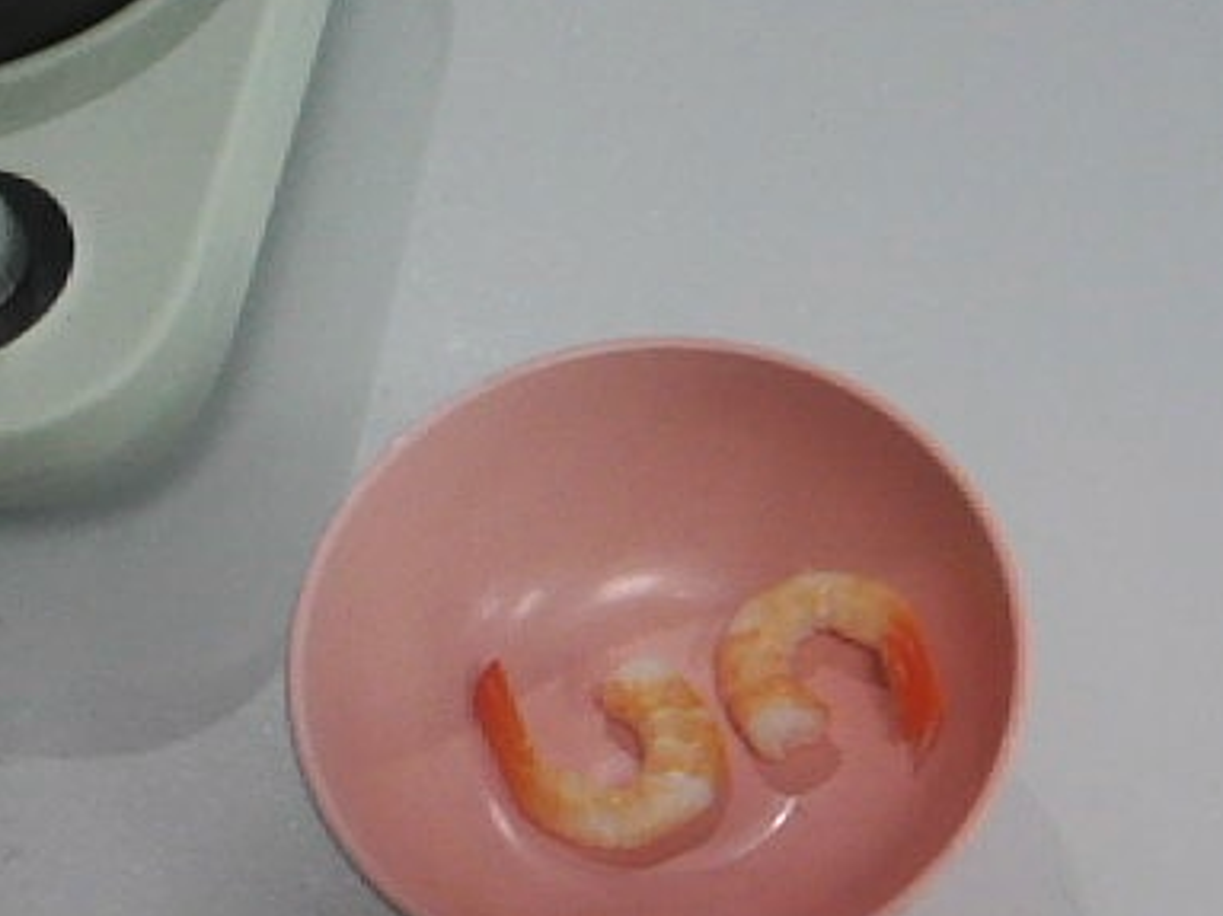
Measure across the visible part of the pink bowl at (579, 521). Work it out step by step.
Actual size ≈ 13.1 cm
Edges: (288, 670), (1020, 670)
Size in pixels = 1020 - 288 = 732 px
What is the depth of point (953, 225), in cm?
40.0
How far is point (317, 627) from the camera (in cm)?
28.7
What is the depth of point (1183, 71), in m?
0.422
